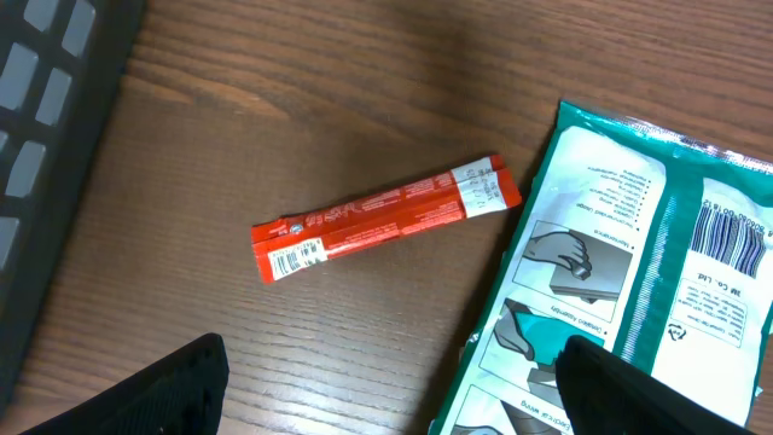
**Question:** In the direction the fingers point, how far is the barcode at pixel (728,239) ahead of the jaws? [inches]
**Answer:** 4.2

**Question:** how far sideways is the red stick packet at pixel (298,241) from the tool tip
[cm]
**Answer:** left 5.1

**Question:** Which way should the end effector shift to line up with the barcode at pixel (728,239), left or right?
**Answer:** right

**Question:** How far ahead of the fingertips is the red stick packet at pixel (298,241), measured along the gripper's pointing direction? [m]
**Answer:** 0.125

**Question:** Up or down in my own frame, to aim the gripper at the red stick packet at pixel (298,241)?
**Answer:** down

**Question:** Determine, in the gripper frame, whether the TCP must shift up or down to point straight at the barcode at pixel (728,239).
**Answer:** down

